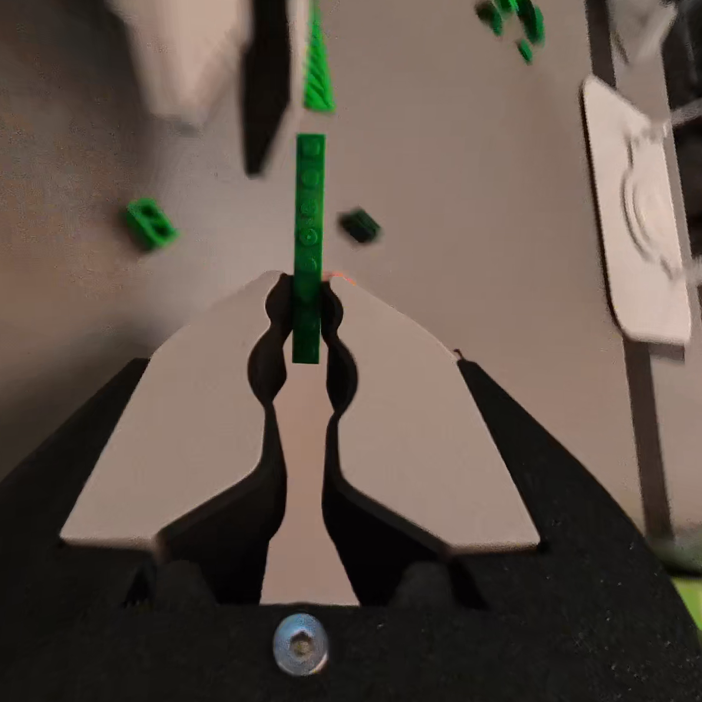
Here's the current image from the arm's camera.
Checking the long thin green plate seen at 309,217 against the spot at pixel 699,409, the farther from the camera turns out to be the spot at pixel 699,409.
Checking the spot at pixel 500,366 against the spot at pixel 378,138, the farther from the camera turns out to be the spot at pixel 500,366.
Checking the spot at pixel 694,203 against the spot at pixel 470,75, the farther from the camera turns out to be the spot at pixel 694,203.
Checking the spot at pixel 466,51 against the spot at pixel 78,264, the farther from the camera turns out to be the spot at pixel 466,51.
